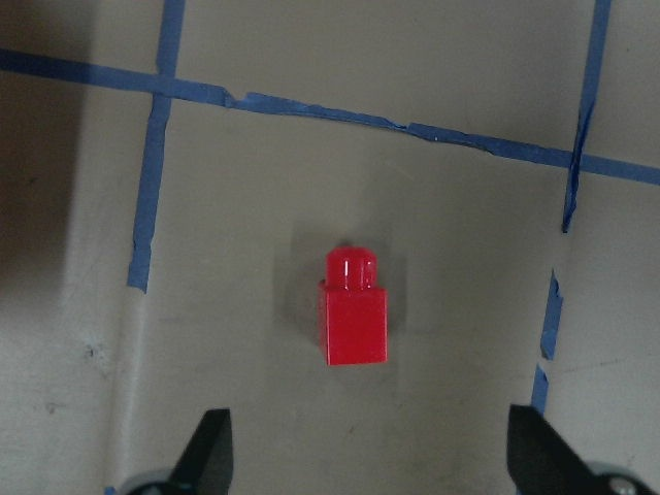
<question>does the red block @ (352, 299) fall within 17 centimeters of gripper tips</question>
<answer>Yep.</answer>
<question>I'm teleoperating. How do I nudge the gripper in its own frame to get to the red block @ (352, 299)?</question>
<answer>0.2 centimeters to the left / 2.4 centimeters up / 7.8 centimeters forward.</answer>
